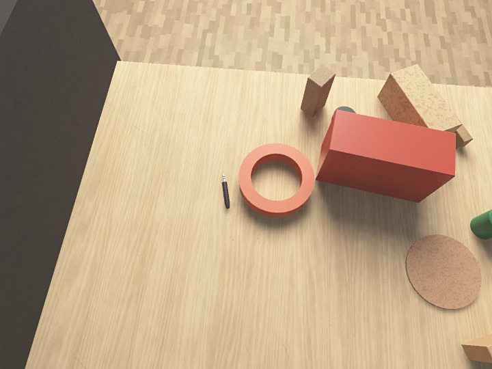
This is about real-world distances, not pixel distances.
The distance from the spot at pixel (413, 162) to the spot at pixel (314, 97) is 7.0 inches.
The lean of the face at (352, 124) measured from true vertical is 90 degrees.
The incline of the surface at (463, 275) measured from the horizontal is 0 degrees.
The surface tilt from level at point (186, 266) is 0 degrees.
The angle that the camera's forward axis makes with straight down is 22 degrees.
